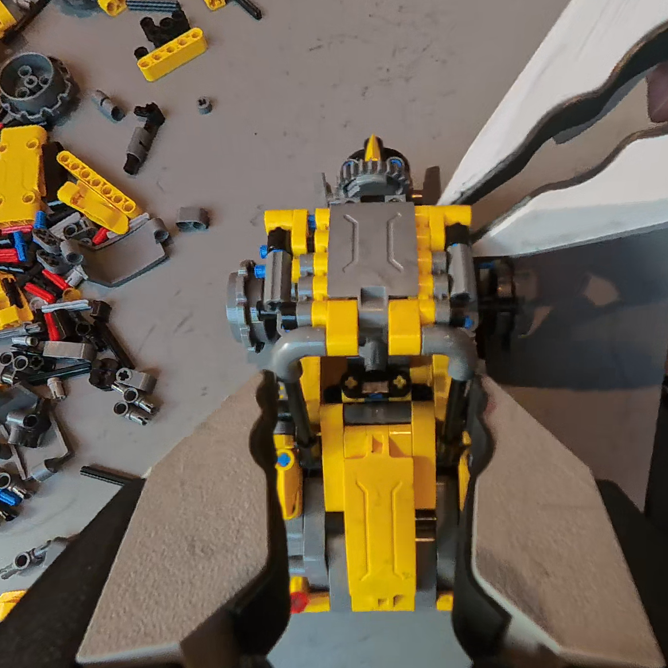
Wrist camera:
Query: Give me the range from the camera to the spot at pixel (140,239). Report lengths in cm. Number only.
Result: 25.8
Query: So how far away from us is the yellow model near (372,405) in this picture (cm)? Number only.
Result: 15.3
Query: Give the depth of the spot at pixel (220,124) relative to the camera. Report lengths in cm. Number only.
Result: 28.3
